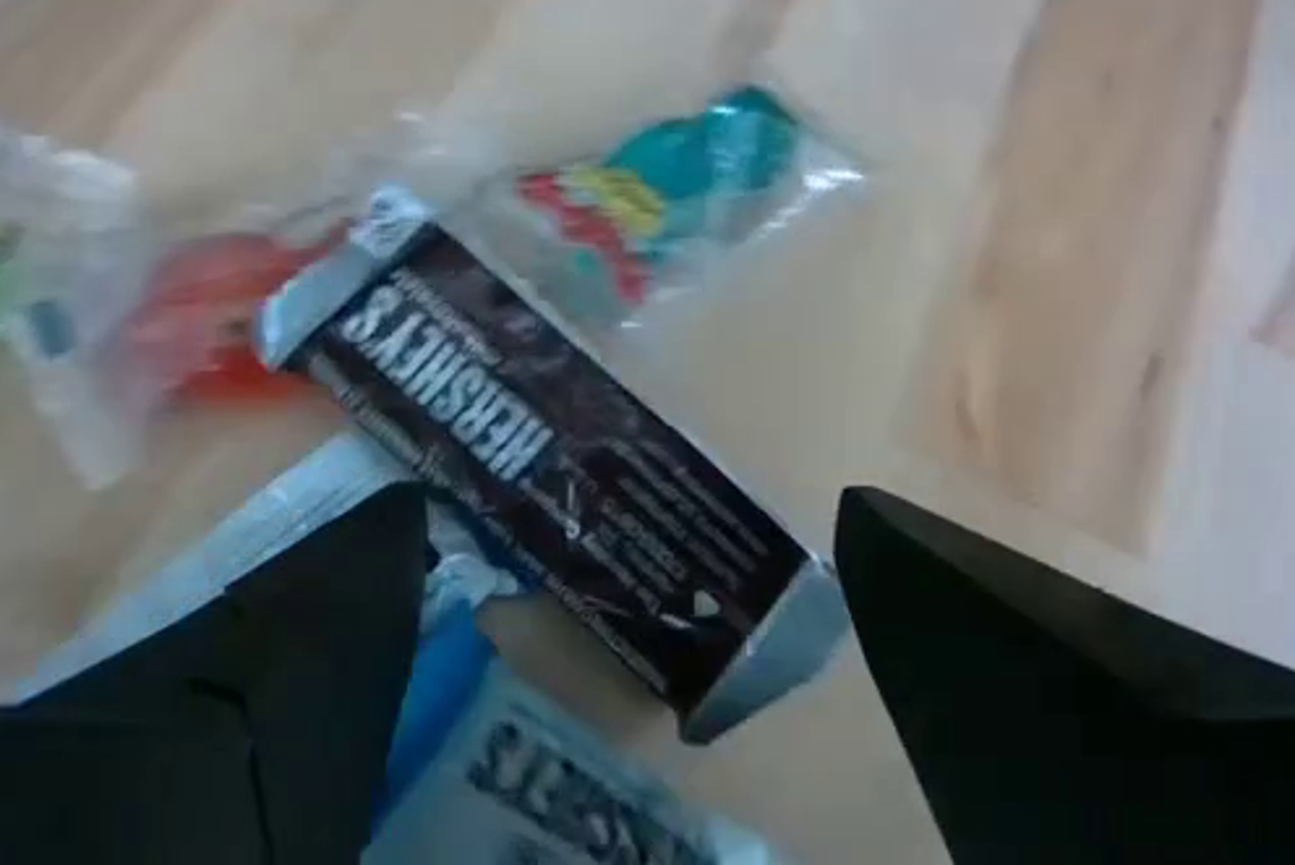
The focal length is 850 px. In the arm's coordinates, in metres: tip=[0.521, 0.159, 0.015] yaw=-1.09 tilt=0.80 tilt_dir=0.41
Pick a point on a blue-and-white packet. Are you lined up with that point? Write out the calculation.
Blue-and-white packet: pixel (526, 774)
Going straight down, the gripper lands at: (659, 534)
Offset right in the image ≈ -0.016 m
Offset up in the image ≈ -0.029 m
Image right, in the arm's axes = (cos(yaw), sin(yaw)) = (cos(-1.09), sin(-1.09)) = (0.462, -0.887)
Image up, in the arm's axes = (-sin(yaw), cos(yaw)) = (0.887, 0.462)
Move = offset right · image right + offset up · image up = -0.016 · (0.462, -0.887) + (-0.029) · (0.887, 0.462) = (-0.033, 0.001) m
New position = tip + move = (0.521, 0.159) + (-0.033, 0.001) = (0.488, 0.160) m
Length of the move = √((-0.033)² + 0.001²) = 0.033 m
Lined up (within 0.02 m)? 0.033 ≥ 0.02, so no
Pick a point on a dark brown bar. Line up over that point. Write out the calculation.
Dark brown bar: pixel (557, 489)
Going straight down, the gripper lands at: (659, 534)
Offset right in the image ≈ -0.013 m
Offset up in the image ≈ 0.003 m
Image right, in the arm's axes = (cos(yaw), sin(yaw)) = (cos(-1.09), sin(-1.09)) = (0.462, -0.887)
Image up, in the arm's axes = (-sin(yaw), cos(yaw)) = (0.887, 0.462)
Move = offset right · image right + offset up · image up = -0.013 · (0.462, -0.887) + 0.003 · (0.887, 0.462) = (-0.003, 0.013) m
New position = tip + move = (0.521, 0.159) + (-0.003, 0.013) = (0.518, 0.172) m
Length of the move = √((-0.003)² + 0.013²) = 0.013 m
Lined up before moving (within 0.02 m)? 0.013 < 0.02, so yes
